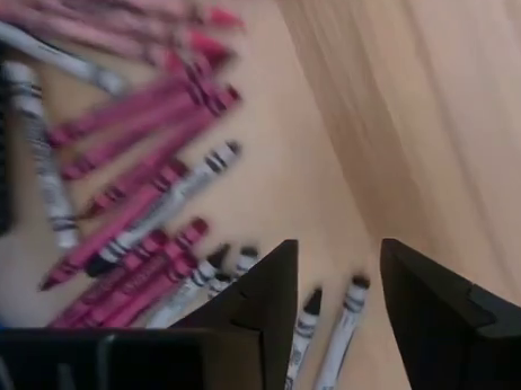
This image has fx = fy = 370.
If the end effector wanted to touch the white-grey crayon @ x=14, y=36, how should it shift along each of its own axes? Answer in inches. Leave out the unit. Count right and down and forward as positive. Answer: (-5.4, -2.5, 2.9)
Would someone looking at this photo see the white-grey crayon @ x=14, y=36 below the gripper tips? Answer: no
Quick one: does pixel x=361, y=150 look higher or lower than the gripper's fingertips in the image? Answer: higher
